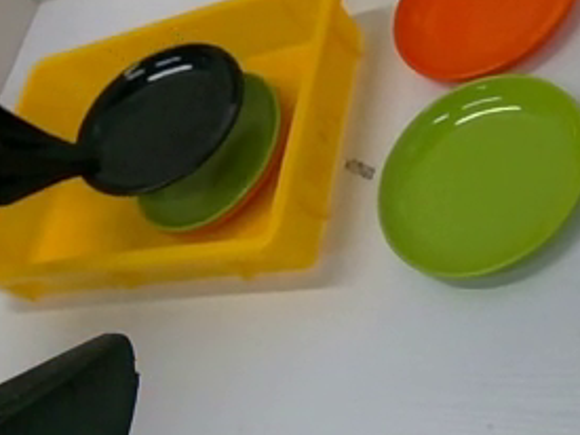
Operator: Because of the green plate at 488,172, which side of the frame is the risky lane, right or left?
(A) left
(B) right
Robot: (B) right
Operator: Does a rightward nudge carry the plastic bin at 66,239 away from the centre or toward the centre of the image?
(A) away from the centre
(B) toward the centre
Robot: (B) toward the centre
